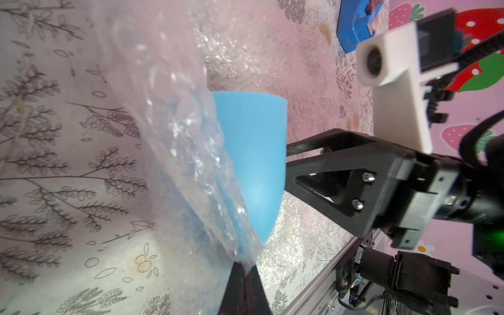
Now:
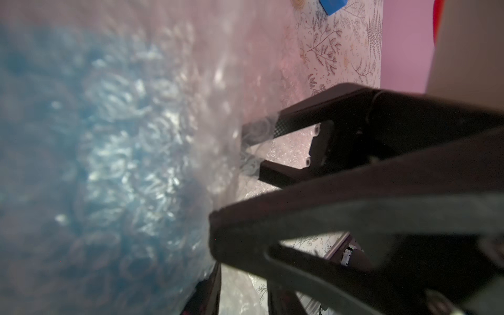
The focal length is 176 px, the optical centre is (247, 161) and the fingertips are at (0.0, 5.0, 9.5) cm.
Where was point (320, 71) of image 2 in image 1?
[340, 95]
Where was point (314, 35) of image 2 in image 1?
[336, 68]
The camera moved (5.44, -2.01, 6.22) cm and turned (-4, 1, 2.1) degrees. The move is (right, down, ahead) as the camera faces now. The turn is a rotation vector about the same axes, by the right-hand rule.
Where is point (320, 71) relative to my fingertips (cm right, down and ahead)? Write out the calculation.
Match in image 1: (340, 95)
Lens distortion: small
Corrected for the turn = (340, 95) rotated by (4, -1, -2.1) degrees = (336, 78)
Shift in x = 336 - 320 = 16 px
Pixels from centre = 336 - 247 = 89 px
Depth = (focal length * move right - pixels from centre * move ahead) / shift = (176 * 5.44 - 89 * 6.22) / 16 = (957.44 - 553.58) / 16 = 403.86 / 16 = 25.2 cm
Right of the camera: about 10.5 cm
Down from the camera: about -12.1 cm
Offset = (right, down, depth) - fingertips = (10.5, -12.1, 25.2) - (0.0, 5.0, 9.5) = (10.5, -17.1, 15.7) cm
Between the fingers? no
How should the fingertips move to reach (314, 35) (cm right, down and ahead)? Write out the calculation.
Match in image 1: (336, 68)
Lens distortion: small
Corrected for the turn = (336, 68) rotated by (4, -1, -2.1) degrees = (332, 49)
Shift in x = 332 - 314 = 18 px
Pixels from centre = 332 - 247 = 85 px
Depth = (focal length * move right - pixels from centre * move ahead) / shift = (176 * 5.44 - 85 * 6.22) / 18 = (957.44 - 528.7) / 18 = 428.74 / 18 = 23.8 cm
Right of the camera: about 9.1 cm
Down from the camera: about -16.0 cm
Offset = (right, down, depth) - fingertips = (9.1, -16.0, 23.8) - (0.0, 5.0, 9.5) = (9.1, -21.0, 14.3) cm
Between the fingers? no
